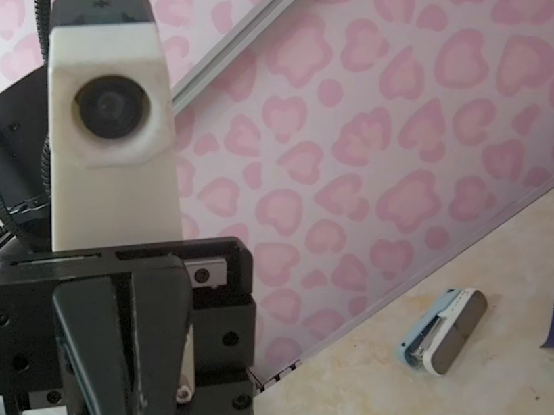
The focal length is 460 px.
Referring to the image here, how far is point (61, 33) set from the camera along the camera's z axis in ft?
0.383

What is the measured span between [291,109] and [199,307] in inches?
21.80

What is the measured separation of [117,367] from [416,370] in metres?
0.497

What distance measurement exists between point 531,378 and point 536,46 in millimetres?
432

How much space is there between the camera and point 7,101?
188mm

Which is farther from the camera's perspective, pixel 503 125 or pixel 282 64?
pixel 503 125

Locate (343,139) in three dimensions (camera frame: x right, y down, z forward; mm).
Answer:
(87, -90, 717)

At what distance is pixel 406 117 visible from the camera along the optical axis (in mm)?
721

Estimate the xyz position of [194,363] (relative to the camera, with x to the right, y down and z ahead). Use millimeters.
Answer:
(-32, 56, 169)

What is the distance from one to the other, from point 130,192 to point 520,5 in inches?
27.30

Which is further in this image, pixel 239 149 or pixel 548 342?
pixel 239 149

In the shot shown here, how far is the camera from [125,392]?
0.114 m

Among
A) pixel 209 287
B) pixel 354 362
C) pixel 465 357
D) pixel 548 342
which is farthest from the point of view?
pixel 354 362

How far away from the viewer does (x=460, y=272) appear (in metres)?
0.649

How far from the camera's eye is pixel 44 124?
0.194 metres

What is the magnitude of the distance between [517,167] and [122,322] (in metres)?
0.732

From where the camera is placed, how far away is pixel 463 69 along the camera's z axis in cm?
71.5

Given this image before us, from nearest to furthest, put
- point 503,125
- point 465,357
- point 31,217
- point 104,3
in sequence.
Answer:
point 104,3, point 31,217, point 465,357, point 503,125

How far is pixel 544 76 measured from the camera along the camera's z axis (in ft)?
2.407

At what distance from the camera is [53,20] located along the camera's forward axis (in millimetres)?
122

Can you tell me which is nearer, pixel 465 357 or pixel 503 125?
pixel 465 357

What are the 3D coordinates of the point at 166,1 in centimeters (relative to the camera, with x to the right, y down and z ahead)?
(-15.7, -26.9, 63.1)

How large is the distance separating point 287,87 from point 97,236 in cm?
55.6
